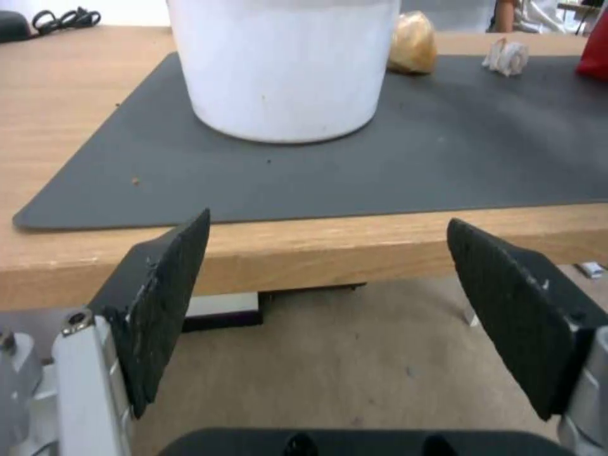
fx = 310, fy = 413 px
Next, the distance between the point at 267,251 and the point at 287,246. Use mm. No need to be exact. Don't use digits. Eleven millimetres.
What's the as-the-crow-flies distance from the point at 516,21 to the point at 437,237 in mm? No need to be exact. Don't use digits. Two thousand two hundred seven millimetres.
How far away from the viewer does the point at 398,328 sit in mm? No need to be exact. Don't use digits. One thousand one hundred thirty-five millimetres.
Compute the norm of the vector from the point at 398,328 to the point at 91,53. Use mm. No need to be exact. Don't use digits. One thousand sixty-one millimetres.
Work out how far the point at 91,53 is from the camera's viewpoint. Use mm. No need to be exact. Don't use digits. Four hundred seventy-seven millimetres.
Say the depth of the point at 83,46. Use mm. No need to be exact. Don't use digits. Five hundred ten millimetres.
